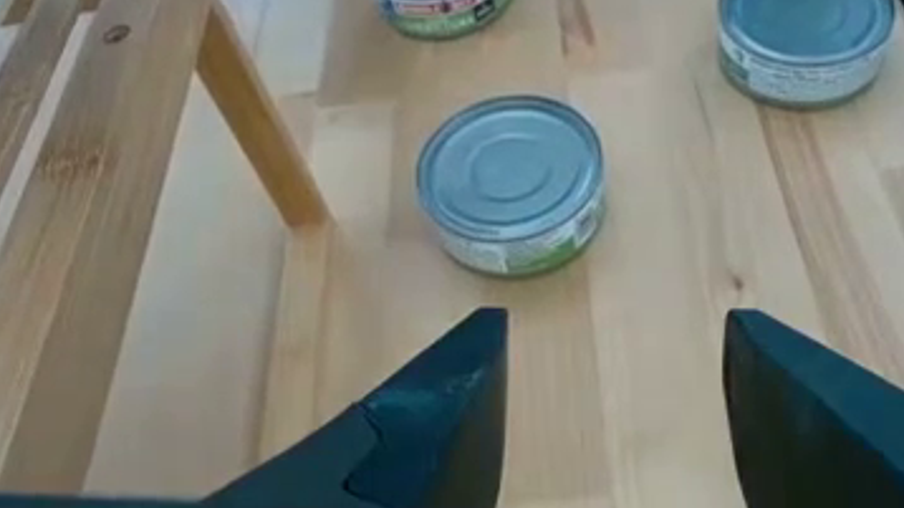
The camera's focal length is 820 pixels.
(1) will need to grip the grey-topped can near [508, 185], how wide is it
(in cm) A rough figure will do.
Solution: Approx. 9 centimetres
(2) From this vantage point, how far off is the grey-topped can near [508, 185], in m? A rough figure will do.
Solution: Approx. 0.37 metres
